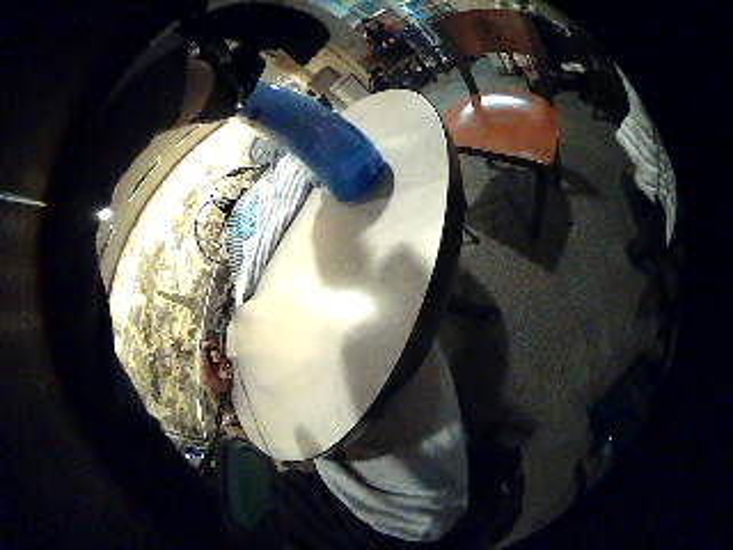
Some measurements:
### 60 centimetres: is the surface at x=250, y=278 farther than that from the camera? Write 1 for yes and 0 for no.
0

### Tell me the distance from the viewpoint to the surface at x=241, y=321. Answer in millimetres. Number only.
287

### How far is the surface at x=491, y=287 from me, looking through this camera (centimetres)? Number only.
64.1

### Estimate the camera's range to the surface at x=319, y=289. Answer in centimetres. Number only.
12.9

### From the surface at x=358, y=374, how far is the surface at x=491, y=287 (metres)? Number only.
0.762

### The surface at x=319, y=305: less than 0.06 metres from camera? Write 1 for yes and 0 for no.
0

